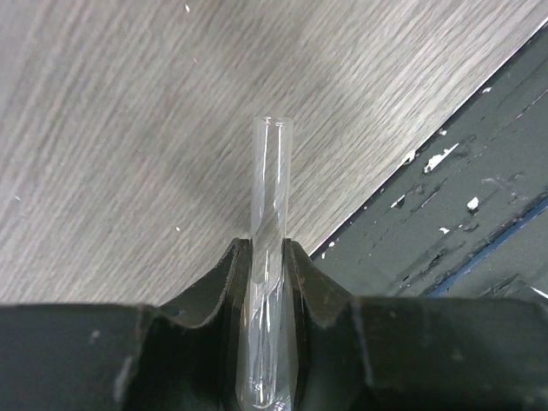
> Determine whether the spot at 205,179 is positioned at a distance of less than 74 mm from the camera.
no
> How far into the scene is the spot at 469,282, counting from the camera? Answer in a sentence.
The depth is 168 mm.
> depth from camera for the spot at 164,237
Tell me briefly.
Roughly 164 mm.
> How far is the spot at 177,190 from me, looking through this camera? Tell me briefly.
Estimated at 155 mm.
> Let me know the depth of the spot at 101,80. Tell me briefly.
Roughly 138 mm from the viewpoint.
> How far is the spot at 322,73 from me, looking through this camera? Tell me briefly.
Depth: 136 mm.
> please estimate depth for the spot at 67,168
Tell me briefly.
Maybe 152 mm.
